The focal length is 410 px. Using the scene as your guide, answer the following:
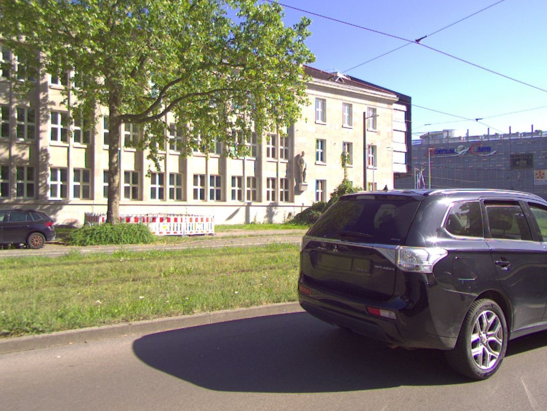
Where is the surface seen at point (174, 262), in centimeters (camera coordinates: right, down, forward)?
(-213, 119, 877)

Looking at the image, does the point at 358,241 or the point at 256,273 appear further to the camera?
the point at 256,273

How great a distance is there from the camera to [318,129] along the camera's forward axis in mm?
37527

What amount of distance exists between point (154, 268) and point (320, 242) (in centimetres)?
577

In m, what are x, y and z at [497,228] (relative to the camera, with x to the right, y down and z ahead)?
(2.18, 0.21, 4.26)

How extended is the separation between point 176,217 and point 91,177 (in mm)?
8939

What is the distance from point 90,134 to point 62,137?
1.68 metres

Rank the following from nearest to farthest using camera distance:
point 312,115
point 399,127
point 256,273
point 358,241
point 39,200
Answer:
point 358,241 < point 256,273 < point 39,200 < point 312,115 < point 399,127

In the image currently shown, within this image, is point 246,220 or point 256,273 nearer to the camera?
point 256,273

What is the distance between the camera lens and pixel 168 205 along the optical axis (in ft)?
96.2

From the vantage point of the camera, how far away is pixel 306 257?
11.7 ft

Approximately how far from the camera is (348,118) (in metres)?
39.9

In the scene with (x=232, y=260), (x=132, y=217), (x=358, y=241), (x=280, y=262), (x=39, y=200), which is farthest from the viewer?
(x=39, y=200)

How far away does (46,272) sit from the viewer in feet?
24.3

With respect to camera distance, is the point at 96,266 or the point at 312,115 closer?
the point at 96,266

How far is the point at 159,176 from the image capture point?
35.1 metres

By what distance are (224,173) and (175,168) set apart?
3.99 metres

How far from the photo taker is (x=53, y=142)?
82.9 feet

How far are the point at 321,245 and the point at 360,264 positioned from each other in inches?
13.3

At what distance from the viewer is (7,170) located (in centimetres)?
2377

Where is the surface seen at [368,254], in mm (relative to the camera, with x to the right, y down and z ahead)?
(729, 363, 3288)

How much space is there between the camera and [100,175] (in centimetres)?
2695

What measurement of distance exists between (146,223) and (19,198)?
1018 centimetres
